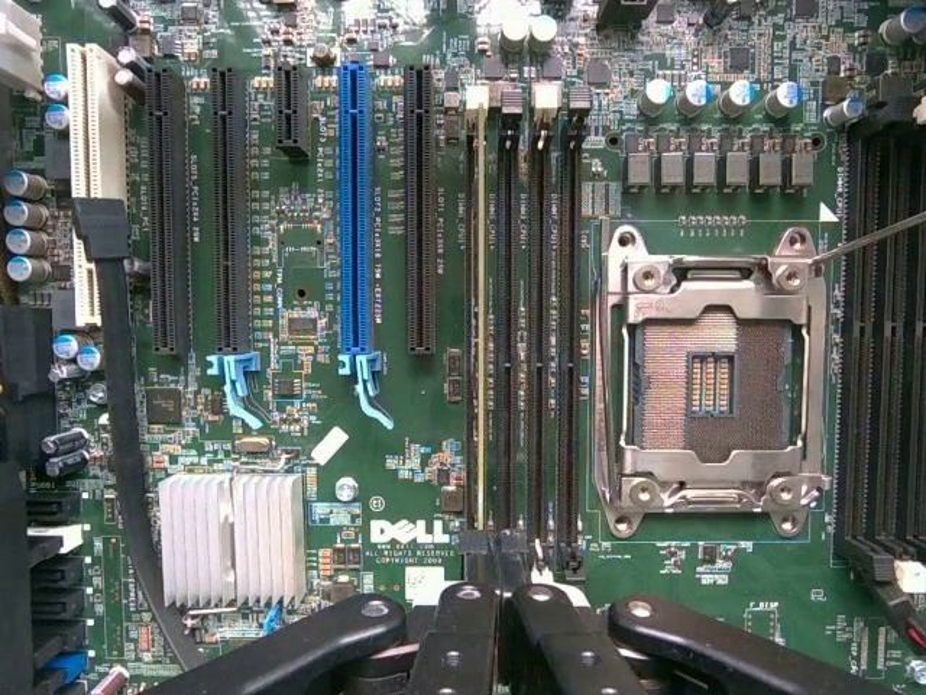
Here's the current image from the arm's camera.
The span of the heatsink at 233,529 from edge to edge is 45 millimetres.
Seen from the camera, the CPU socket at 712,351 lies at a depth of 185 millimetres.
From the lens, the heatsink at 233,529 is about 184 millimetres away.
